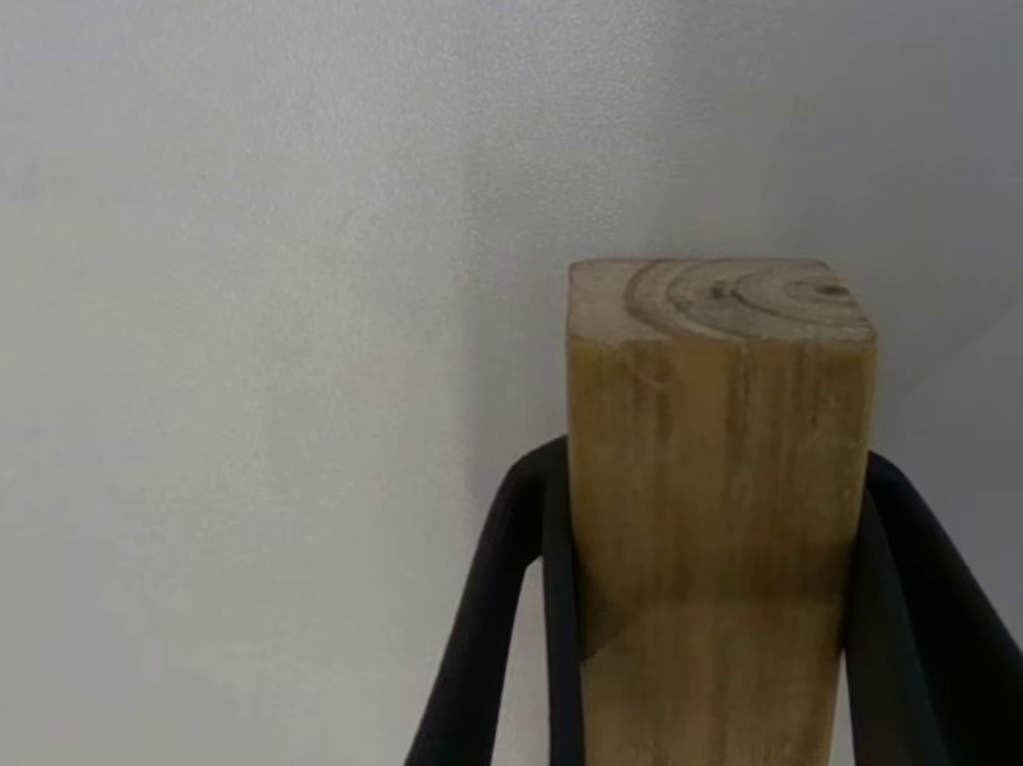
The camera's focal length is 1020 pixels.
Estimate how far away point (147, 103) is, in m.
0.121
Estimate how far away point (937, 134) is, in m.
0.116
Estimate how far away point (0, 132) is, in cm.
12.4
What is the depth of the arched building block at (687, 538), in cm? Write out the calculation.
Physical size ~ 2.8 cm
Edges: (575, 538), (853, 538)
Size in pixels = 853 - 575 = 278 px
Depth = focal length * physical size / size in pixels = 1020 * 2.8 / 278 = 10.3 cm
